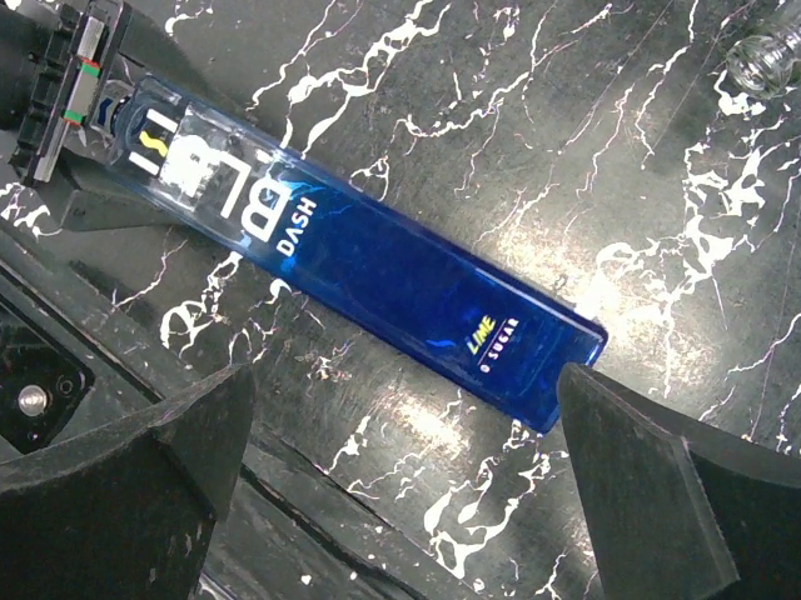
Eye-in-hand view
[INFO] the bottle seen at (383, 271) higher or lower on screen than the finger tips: Higher.
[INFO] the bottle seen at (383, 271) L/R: Left.
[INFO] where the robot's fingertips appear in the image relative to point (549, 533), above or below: Above.
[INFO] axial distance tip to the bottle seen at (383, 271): 4.1 inches.
